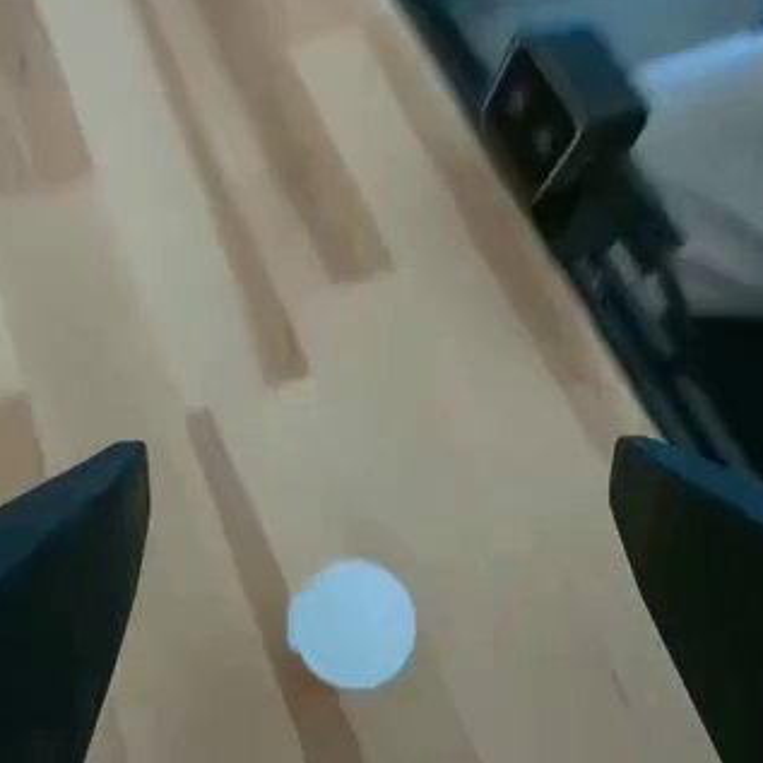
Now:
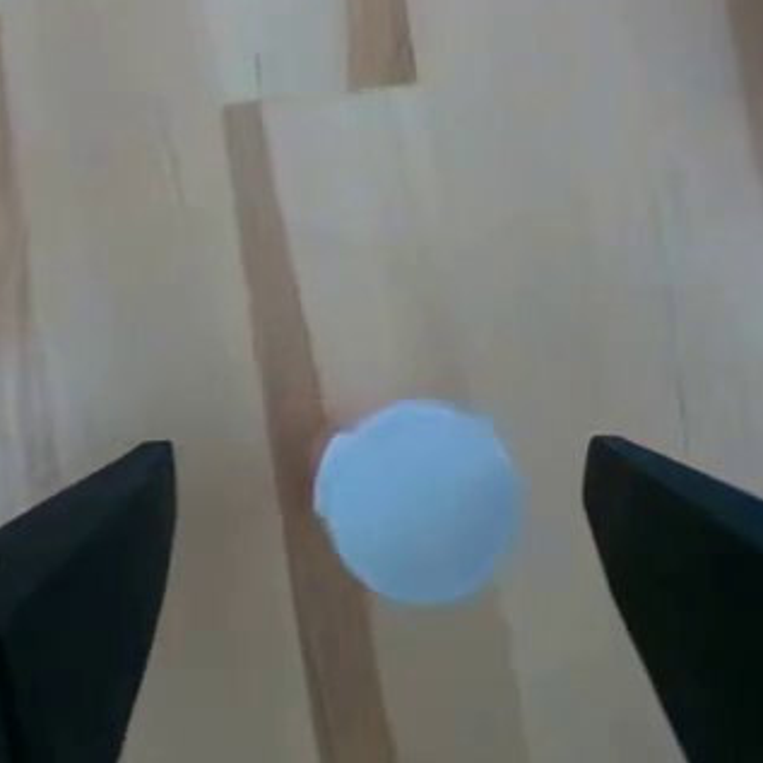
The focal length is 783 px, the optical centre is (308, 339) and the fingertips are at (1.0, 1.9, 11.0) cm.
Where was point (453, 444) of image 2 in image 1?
[366, 577]
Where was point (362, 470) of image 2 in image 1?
[314, 607]
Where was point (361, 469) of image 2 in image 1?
[313, 607]
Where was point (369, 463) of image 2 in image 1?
[318, 602]
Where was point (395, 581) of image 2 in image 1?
[350, 672]
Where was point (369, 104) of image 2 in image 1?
[280, 392]
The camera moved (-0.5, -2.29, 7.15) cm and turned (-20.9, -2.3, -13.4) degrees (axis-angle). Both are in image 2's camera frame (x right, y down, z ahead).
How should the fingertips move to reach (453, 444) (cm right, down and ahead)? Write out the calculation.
Match in image 1: (366, 577)
Lens distortion: small
Corrected for the turn = (366, 577) rotated by (20.9, 2.3, 13.4) degrees = (373, 297)
Disparity in y = 297 − 444 = -147 px
Pixels from centre = 297 − 339 = -42 px
Depth = (focal length × move down − pixels from centre × move ahead) ÷ disparity = (783 × (-2.29) − (-42) × 7.15) ÷ (-147) = (-1793.07 − (-300.3)) ÷ (-147) = -1492.77 ÷ (-147) = 10.2 cm
Right of the camera = (x − centre x) × depth ÷ focal length = (453 − 308) × 10.2 ÷ 783 = 1.9 cm
Down from the camera = (y − centre y) × depth ÷ focal length = (444 − 339) × 10.2 ÷ 783 = 1.4 cm
Offset = (right, down, depth) − fingertips = (1.9, 1.4, 10.2) − (1.0, 1.9, 11.0) = (0.9, -0.5, -0.8) cm
If I closed now, would that point be between the fingertips? yes
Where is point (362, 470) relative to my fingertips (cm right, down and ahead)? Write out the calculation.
Match in image 1: (314, 607)
Lens distortion: small
Corrected for the turn = (314, 607) rotated by (20.9, 2.3, 13.4) degrees = (318, 312)
Disparity in y = 312 − 470 = -158 px
Pixels from centre = 312 − 339 = -27 px
Depth = (focal length × move down − pixels from centre × move ahead) ÷ disparity = (783 × (-2.29) − (-27) × 7.15) ÷ (-158) = (-1793.07 − (-193.05)) ÷ (-158) = -1600.02 ÷ (-158) = 10.1 cm
Right of the camera = (x − centre x) × depth ÷ focal length = (362 − 308) × 10.1 ÷ 783 = 0.7 cm
Down from the camera = (y − centre y) × depth ÷ focal length = (470 − 339) × 10.1 ÷ 783 = 1.7 cm
Offset = (right, down, depth) − fingertips = (0.7, 1.7, 10.1) − (1.0, 1.9, 11.0) = (-0.3, -0.2, -0.9) cm
If I closed now, would that point be between the fingertips? yes
